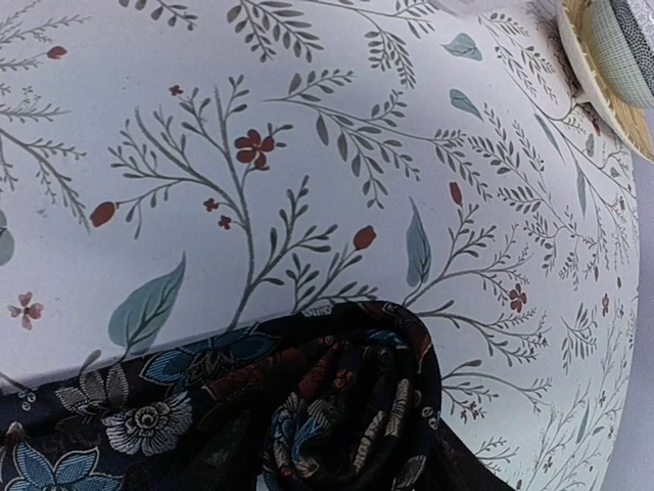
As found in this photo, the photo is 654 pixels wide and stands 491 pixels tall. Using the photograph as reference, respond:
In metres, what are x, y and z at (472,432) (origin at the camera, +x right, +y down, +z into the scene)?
(0.067, 0.087, 0.135)

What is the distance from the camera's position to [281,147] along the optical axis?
110 mm

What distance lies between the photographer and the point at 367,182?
12.2 cm

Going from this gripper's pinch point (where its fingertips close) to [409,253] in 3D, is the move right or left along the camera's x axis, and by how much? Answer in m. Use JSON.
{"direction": "right", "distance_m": 0.029}

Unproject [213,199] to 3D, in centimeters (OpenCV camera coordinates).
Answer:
(-3.4, -1.3, 10.0)

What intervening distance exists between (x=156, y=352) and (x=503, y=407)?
0.155 meters

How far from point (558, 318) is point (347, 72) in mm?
174

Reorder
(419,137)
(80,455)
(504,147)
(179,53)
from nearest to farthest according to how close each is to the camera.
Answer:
1. (80,455)
2. (179,53)
3. (419,137)
4. (504,147)

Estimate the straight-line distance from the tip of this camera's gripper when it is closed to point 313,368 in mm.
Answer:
17

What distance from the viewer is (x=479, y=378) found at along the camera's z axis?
5.45 inches

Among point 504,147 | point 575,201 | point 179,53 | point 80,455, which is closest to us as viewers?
point 80,455

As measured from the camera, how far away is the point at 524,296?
15.6 cm

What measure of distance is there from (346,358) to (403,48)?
131 mm

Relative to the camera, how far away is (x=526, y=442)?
0.153 m

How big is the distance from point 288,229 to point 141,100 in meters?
0.064

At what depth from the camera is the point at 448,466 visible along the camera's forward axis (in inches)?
2.40

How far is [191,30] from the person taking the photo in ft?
0.328

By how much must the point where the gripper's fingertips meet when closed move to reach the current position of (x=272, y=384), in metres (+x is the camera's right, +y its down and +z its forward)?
(-0.018, -0.011, 0.003)

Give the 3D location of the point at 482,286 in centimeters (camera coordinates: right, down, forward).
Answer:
(6.8, 1.9, 14.3)

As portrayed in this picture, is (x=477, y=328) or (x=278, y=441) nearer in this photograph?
(x=278, y=441)

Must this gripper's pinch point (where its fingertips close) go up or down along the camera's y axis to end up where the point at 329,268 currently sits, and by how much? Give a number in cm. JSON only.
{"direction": "up", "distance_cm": 4.4}

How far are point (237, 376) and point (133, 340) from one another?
0.032 m

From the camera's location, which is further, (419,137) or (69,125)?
(419,137)

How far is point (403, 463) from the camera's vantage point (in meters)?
0.076

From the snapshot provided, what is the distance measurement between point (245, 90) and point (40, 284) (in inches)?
3.51

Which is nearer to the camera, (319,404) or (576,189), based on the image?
(319,404)

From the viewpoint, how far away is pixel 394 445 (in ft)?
0.261
